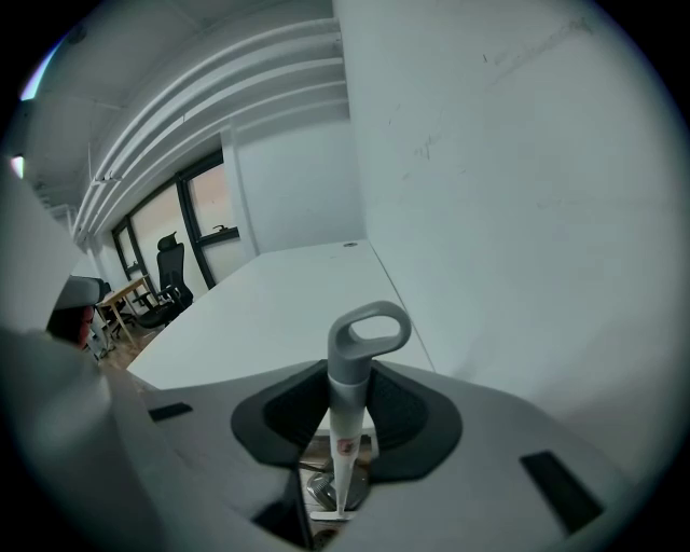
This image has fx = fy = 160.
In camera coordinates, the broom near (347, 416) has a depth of 9.1 cm.
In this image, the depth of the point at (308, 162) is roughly 106.4 cm.
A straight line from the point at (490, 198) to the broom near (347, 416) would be 16.5 cm long.
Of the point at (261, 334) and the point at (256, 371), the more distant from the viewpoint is the point at (261, 334).
